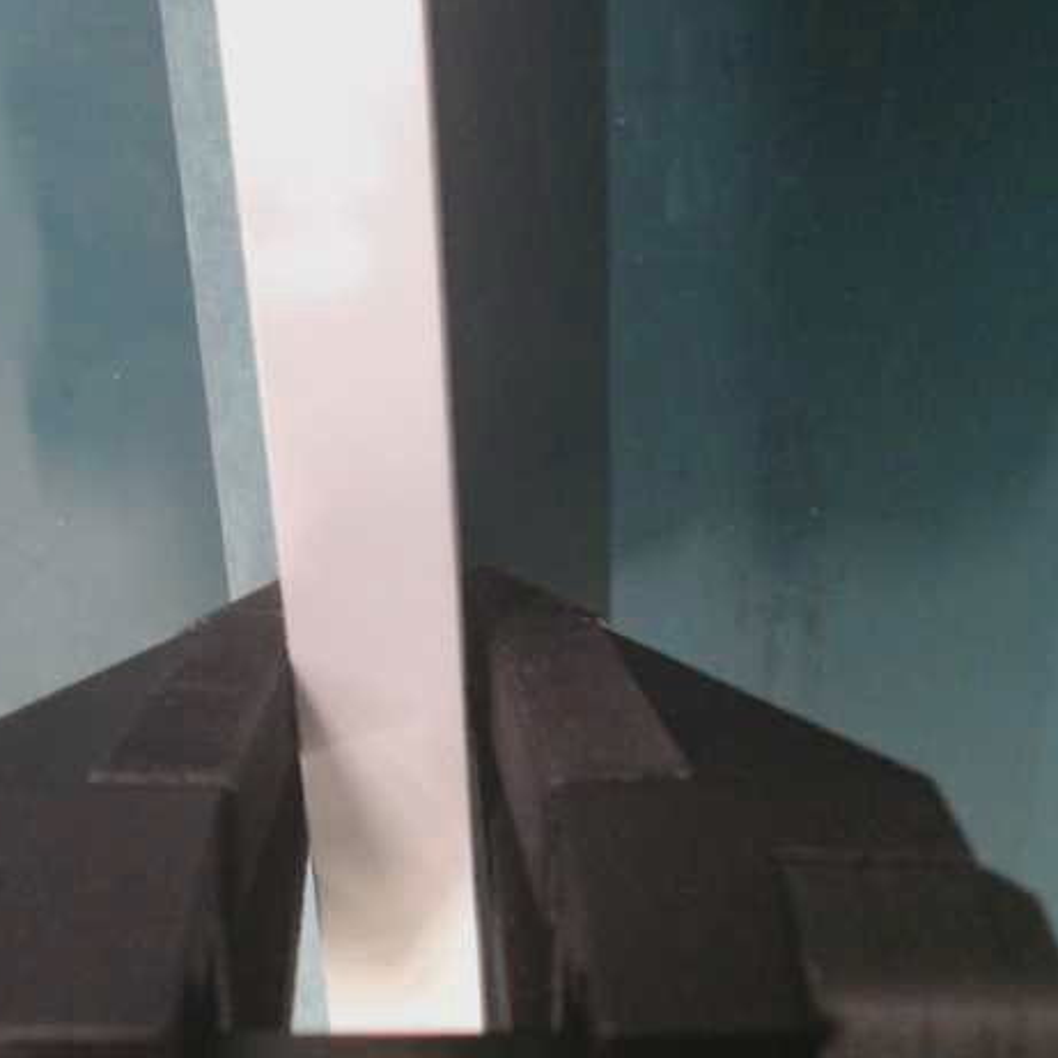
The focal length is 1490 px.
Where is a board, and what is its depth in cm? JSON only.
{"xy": [338, 301], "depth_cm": 11.3}
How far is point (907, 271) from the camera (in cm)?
15.5
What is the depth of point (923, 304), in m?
0.157
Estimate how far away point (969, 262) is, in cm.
15.5
